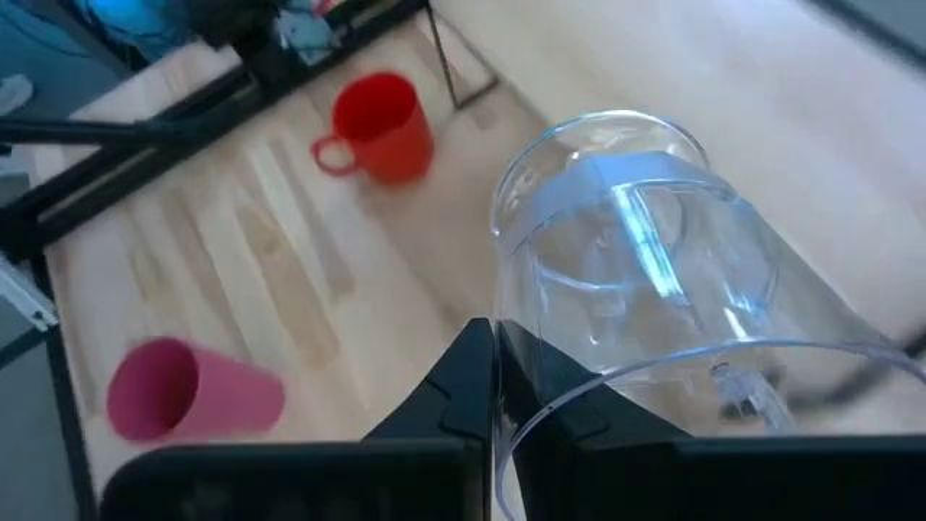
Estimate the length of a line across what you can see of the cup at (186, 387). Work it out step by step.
Real size ≈ 13.7 cm
Opposite edges: (109, 391), (281, 383)
Apparent size = √((281 − 109)² + (391 − 383)²) = 172 px
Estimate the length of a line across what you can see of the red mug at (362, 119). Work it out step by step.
Real size ≈ 10.0 cm
Opposite edges: (351, 84), (384, 183)
Apparent size = √((384 − 351)² + (183 − 84)²) = 104 px
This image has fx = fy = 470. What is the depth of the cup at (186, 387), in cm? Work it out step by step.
Depth = focal length × real size / apparent size = 470 × 13.7 / 172 = 37.4 cm
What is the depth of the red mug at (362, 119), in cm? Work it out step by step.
Depth = focal length × real size / apparent size = 470 × 10.0 / 104 = 45.2 cm
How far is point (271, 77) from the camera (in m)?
0.565
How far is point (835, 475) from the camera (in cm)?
3.6
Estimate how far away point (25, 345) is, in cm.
52.4
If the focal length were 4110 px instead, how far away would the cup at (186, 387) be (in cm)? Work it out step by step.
Depth = focal length × real size / apparent size = 4110 × 13.7 / 172 = 327.4 cm
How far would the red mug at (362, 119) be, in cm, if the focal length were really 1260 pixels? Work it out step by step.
Depth = focal length × real size / apparent size = 1260 × 10.0 / 104 = 121.2 cm
